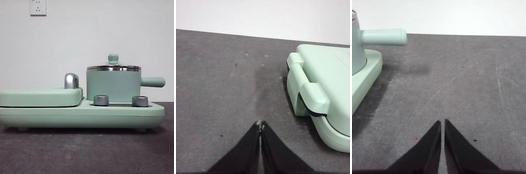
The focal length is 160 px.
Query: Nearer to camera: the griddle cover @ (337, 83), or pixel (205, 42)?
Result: griddle cover @ (337, 83)
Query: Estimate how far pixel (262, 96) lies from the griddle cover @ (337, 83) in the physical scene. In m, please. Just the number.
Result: 0.151
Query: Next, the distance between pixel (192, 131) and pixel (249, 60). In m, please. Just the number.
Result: 0.284
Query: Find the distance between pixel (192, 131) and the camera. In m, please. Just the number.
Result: 0.252
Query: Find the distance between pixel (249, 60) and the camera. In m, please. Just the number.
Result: 0.487
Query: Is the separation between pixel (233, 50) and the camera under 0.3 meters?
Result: no
